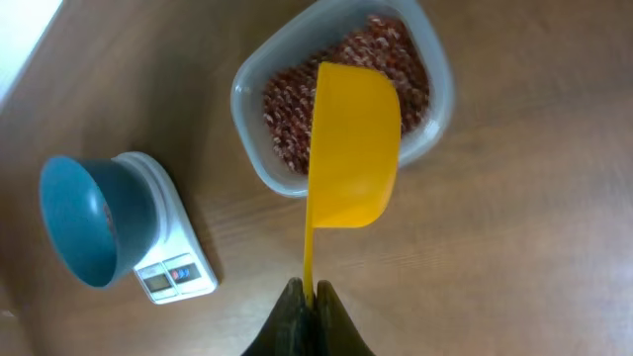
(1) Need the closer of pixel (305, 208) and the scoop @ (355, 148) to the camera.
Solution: scoop @ (355, 148)
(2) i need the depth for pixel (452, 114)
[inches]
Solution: 10.0
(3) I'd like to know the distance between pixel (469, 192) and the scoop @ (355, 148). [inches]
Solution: 7.7
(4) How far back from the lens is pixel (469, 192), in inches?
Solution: 10.2
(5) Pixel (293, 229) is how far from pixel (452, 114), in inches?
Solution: 7.8
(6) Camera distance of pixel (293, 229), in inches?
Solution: 14.0
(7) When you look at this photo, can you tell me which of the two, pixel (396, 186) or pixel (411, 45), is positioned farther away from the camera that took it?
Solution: pixel (396, 186)
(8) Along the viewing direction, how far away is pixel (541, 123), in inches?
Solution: 8.9
